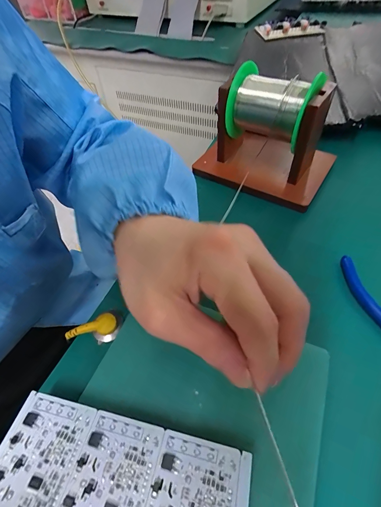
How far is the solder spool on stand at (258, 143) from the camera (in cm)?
28.2
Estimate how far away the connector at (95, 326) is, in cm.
20.3
